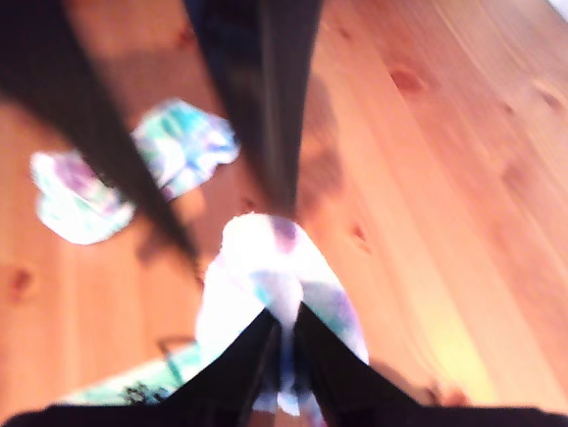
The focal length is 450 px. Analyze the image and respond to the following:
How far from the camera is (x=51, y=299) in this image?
0.339m

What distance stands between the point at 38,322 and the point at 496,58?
508 millimetres

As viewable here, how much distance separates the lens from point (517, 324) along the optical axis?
13.47 inches

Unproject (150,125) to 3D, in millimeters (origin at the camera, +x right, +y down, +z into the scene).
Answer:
(-122, -81, 410)

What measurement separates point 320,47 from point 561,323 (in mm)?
351

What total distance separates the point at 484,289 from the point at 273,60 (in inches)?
12.51

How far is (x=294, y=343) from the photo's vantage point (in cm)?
11.3

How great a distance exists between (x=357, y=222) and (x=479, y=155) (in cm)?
14.1

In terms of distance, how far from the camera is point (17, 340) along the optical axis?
32.3cm

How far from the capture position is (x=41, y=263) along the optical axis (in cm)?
35.4

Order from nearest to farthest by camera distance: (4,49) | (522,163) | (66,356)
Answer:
(4,49)
(66,356)
(522,163)

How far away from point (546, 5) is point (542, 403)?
0.464m

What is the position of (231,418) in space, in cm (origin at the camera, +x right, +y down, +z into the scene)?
(-0.8, 3.1, 6.8)

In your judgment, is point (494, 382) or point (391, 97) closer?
point (494, 382)

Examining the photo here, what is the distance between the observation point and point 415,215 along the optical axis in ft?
1.272

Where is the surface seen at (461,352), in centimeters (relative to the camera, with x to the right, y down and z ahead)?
(13.0, 10.3, 33.0)

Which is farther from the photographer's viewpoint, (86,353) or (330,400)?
(86,353)

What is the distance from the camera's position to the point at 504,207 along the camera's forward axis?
395 mm

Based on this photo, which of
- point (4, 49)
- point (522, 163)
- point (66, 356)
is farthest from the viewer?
point (522, 163)

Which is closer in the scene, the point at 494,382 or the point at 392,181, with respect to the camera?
the point at 494,382

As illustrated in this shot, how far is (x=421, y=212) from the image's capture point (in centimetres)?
39.0

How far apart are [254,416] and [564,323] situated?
0.342 metres

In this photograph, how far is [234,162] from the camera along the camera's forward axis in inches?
16.14
